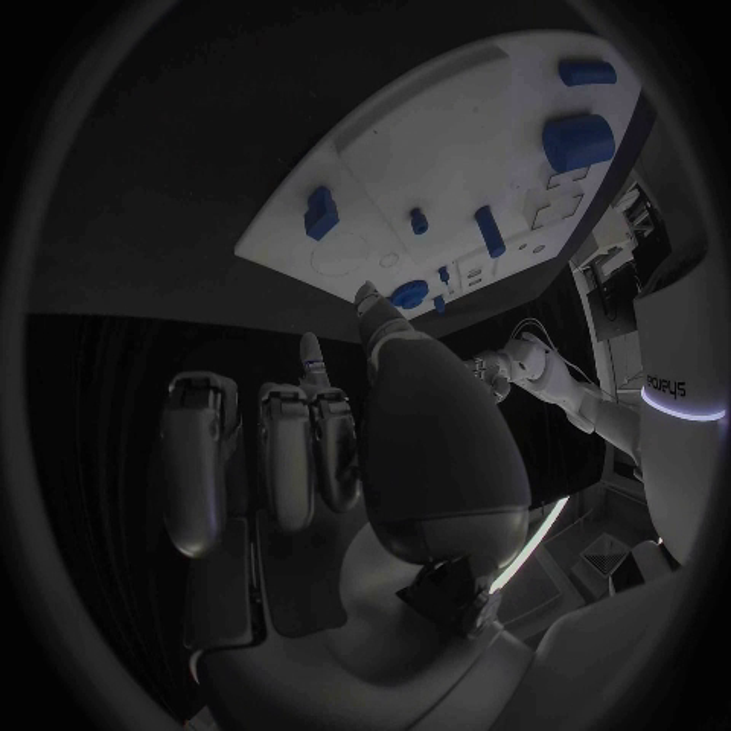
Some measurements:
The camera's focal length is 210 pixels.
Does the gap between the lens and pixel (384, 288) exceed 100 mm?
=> yes
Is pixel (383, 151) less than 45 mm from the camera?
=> no
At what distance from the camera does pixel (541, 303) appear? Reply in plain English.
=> 1053 mm from the camera.
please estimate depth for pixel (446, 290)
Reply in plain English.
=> I'd estimate 352 mm.
